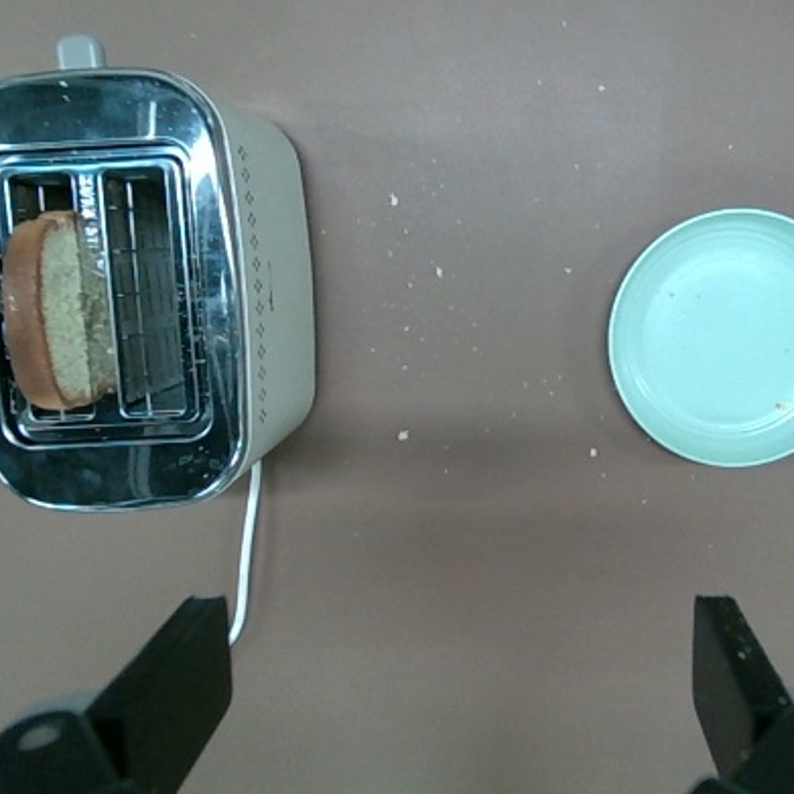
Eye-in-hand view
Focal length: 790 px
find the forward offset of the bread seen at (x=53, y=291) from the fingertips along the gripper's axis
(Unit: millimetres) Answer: 241 mm
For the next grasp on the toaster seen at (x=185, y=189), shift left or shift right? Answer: left
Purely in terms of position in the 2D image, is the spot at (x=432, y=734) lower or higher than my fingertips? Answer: lower
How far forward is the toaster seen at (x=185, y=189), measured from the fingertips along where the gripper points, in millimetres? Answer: 274 mm
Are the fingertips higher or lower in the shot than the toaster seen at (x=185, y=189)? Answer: lower
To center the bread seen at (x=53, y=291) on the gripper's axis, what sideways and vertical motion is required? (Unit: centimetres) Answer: 22.5 cm to the left / 5.3 cm up
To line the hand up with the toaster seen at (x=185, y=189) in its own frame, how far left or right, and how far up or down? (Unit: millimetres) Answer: 169 mm to the left / 107 mm up
